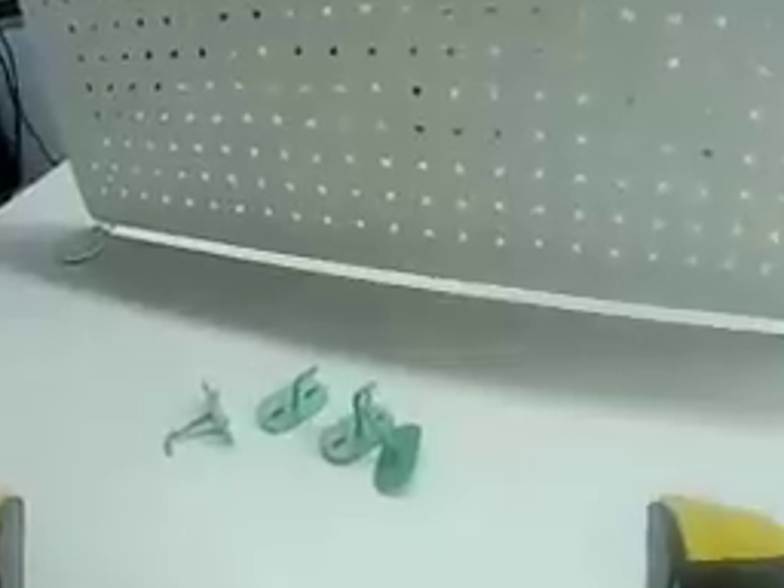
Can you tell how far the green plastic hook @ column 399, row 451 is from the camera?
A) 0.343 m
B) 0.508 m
A
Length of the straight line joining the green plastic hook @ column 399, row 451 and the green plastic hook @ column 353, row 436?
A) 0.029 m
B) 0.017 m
A
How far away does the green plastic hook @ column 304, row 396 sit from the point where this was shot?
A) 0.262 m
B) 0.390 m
B
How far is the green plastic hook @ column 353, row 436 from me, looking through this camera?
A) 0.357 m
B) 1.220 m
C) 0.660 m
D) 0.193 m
A
